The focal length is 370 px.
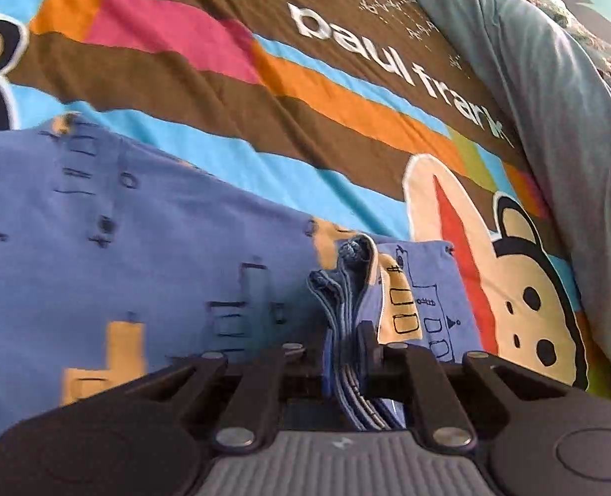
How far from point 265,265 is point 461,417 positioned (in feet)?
0.468

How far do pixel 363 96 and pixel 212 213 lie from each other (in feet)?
0.764

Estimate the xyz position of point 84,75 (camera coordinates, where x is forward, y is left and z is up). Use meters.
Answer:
(0.187, 0.144, 0.107)

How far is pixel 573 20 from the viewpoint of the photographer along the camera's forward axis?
0.595m

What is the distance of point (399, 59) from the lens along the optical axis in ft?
1.451

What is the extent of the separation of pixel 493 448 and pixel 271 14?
39.9 centimetres

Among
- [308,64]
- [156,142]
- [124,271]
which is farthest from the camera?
[308,64]

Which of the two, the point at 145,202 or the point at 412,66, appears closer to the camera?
the point at 145,202

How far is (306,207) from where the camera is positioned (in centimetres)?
24.0

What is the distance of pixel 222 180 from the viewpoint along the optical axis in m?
0.197

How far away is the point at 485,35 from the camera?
0.555 metres

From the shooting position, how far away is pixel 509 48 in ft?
1.699

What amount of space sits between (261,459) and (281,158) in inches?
8.42

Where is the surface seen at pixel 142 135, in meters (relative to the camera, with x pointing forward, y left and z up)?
(0.192, 0.095, 0.063)

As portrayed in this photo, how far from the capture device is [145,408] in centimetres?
6.9

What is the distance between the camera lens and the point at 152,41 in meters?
0.229

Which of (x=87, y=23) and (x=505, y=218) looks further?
(x=505, y=218)

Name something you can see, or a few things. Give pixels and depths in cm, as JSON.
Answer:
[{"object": "pants", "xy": [151, 254], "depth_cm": 16.1}, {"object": "grey-blue quilt roll", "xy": [603, 173], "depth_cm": 38.0}]
